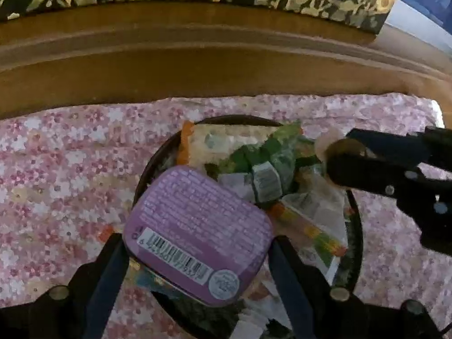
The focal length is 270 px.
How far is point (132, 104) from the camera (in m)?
0.194
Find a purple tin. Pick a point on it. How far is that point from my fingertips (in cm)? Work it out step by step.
Where the fingertips would meet: pixel (195, 238), depth ≈ 13.1 cm
Purple tin: pixel (204, 239), depth ≈ 10.6 cm
Ahead = object depth − fingertip depth = 10.6 − 13.1 = -2.5 cm
Right of the fingertips ≈ 0.3 cm
Down from the fingertips ≈ -0.6 cm
Total distance = √(ahead² + right² + down²) = √((-2.5)² + 0.3² + (-0.6)²) = 2.6 cm
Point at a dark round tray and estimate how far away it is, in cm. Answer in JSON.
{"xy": [211, 325], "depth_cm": 14.5}
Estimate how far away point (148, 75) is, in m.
0.183
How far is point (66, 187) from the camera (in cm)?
17.0
